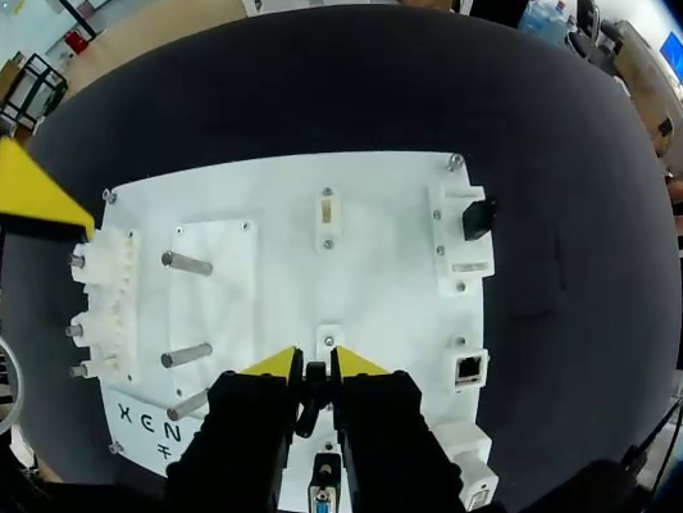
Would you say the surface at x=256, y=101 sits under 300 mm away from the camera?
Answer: yep
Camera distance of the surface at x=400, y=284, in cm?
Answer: approximately 15.3 cm
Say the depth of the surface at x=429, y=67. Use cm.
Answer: approximately 18.7 cm
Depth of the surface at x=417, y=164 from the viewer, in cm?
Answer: approximately 16.5 cm
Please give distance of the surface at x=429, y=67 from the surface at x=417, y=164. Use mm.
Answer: approximately 112 mm
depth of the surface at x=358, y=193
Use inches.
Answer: approximately 6.4 in
